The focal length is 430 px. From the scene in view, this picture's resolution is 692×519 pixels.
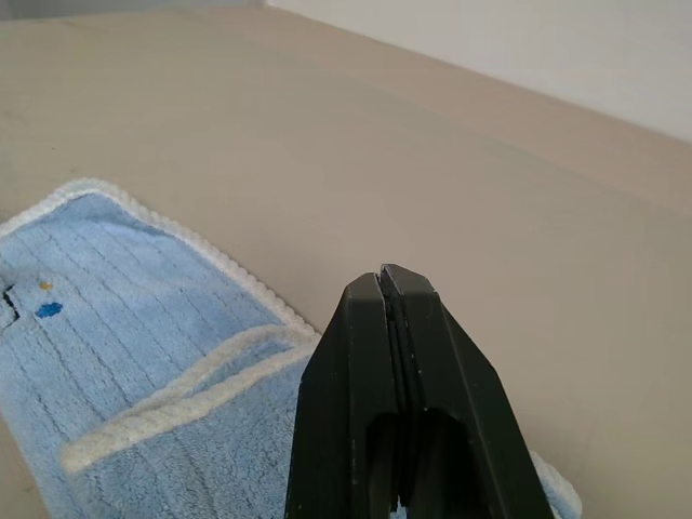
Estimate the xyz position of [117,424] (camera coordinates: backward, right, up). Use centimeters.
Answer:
(-14.7, -7.8, -5.8)

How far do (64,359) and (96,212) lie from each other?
0.367 ft

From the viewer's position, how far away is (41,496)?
134 millimetres

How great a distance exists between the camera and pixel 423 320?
0.232 feet

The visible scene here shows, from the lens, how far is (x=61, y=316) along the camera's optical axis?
7.56 inches

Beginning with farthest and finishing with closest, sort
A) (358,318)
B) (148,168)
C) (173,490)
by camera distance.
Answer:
(148,168), (173,490), (358,318)

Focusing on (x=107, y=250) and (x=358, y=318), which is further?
(x=107, y=250)

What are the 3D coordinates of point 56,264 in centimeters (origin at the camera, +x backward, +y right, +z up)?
(-21.9, -14.7, -0.3)

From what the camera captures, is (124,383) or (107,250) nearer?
(124,383)

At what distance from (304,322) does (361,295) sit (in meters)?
0.128

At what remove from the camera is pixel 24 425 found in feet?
0.499

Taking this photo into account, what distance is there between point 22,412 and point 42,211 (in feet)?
0.447

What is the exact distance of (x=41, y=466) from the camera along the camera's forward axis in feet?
0.462

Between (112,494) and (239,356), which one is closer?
(112,494)

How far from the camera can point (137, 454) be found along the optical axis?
13.6 cm

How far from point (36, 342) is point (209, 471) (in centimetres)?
10.6

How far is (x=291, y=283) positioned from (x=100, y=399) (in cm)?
10.4

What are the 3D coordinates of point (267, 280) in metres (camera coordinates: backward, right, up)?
(-0.231, -0.039, -0.012)

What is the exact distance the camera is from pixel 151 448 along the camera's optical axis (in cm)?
13.8

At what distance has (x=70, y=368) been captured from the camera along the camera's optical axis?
170 millimetres

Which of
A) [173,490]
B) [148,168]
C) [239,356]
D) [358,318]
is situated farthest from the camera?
[148,168]

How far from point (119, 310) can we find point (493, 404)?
18.2 cm

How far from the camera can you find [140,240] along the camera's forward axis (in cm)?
23.9
